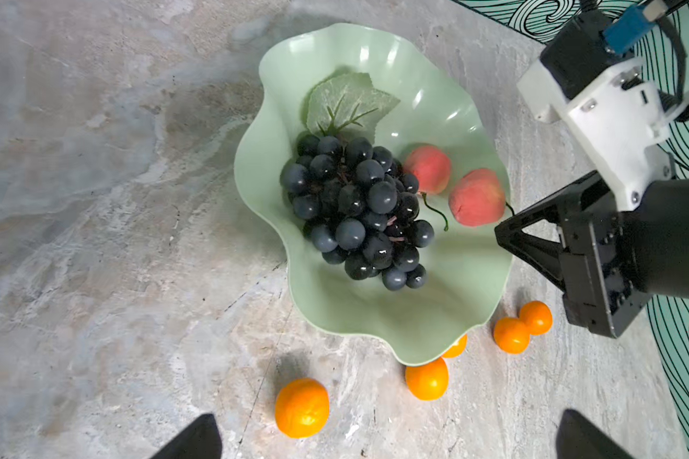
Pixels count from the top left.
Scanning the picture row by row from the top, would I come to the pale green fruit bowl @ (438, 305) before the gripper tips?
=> Yes.
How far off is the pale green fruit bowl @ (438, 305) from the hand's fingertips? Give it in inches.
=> 7 inches.
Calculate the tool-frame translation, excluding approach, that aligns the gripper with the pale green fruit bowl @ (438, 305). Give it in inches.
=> Right: 1 inch; down: 3 inches.
